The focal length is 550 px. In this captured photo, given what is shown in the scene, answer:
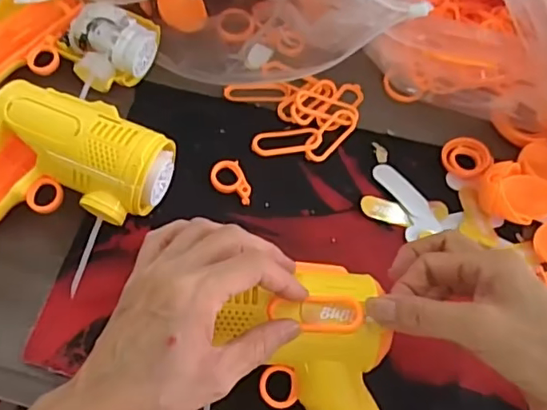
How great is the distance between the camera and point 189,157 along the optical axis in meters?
0.418

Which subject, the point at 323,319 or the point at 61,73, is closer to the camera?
the point at 323,319

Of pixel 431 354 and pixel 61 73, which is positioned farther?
pixel 61 73

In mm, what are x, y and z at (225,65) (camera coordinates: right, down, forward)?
(-39, -111, 430)

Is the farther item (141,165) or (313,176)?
(313,176)

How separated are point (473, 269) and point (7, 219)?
11.93 inches

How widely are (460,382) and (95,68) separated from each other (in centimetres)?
33.9

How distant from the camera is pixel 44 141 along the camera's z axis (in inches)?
13.65

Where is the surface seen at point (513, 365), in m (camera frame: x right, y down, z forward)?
(0.112, 0.075, 0.268)

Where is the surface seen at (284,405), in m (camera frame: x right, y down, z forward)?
(0.006, 0.118, 0.328)

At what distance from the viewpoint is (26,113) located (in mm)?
350

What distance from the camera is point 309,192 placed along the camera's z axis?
41.4 centimetres

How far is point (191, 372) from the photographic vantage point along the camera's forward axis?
262 millimetres

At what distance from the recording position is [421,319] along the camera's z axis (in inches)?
11.54

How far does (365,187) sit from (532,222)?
0.122m

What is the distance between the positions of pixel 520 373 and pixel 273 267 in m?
0.126

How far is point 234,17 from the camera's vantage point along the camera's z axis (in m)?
0.471

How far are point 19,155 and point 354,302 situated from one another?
0.250 m

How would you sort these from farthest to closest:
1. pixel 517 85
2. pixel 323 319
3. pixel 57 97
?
pixel 517 85 → pixel 57 97 → pixel 323 319

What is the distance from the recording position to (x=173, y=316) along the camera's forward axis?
0.258 meters

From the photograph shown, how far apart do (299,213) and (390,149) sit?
9.4 centimetres

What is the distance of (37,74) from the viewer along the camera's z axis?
16.09 inches

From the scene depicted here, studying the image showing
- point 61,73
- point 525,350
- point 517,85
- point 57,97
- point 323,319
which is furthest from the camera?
point 517,85
